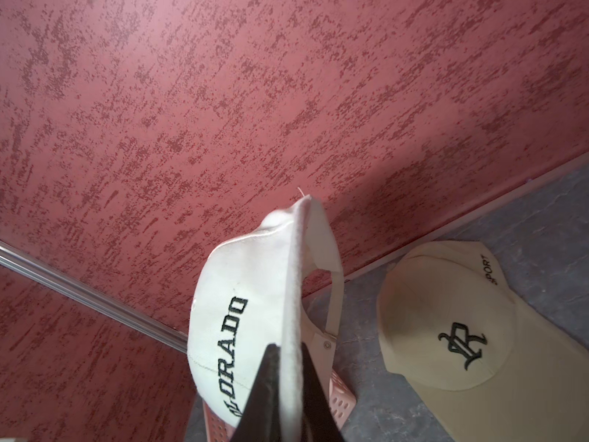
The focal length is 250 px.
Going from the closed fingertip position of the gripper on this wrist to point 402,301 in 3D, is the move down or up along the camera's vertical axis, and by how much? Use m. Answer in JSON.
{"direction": "down", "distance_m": 0.052}

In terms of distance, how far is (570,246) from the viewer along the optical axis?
1.111ft

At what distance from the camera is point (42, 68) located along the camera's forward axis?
0.343 m

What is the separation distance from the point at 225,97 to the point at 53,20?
0.234 metres

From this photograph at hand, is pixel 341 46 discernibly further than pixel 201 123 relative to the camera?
No

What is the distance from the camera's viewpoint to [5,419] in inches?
19.27

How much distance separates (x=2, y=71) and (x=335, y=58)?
0.492 m

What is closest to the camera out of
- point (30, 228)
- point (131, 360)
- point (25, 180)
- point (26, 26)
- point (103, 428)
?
point (26, 26)

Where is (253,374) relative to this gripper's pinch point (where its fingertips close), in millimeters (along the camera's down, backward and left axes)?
(17, -20, 16)

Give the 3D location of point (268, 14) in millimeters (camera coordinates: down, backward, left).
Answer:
(-243, -307, 34)

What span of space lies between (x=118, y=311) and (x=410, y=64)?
89.3 centimetres

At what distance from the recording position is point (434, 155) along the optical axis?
1.377ft

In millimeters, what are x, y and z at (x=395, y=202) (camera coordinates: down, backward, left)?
(-34, -477, -189)

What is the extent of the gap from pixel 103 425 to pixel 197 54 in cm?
80.7

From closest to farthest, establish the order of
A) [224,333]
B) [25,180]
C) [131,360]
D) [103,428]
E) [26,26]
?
1. [224,333]
2. [26,26]
3. [25,180]
4. [103,428]
5. [131,360]

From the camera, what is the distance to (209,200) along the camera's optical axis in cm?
48.2

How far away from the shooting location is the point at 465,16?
0.310 meters

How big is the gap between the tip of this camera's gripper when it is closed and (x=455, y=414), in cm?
33.3

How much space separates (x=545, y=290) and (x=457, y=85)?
0.276 metres

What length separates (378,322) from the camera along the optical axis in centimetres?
40.0

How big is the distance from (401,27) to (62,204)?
26.78 inches

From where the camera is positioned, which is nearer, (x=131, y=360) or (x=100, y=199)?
(x=100, y=199)

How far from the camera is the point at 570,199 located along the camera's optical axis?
36.6 cm

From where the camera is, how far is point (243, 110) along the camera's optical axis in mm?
377

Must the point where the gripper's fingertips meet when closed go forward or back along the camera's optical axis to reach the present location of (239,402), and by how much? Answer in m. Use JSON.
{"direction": "forward", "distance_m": 0.024}

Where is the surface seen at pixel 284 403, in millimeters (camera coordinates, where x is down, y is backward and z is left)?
(45, -67, 3)
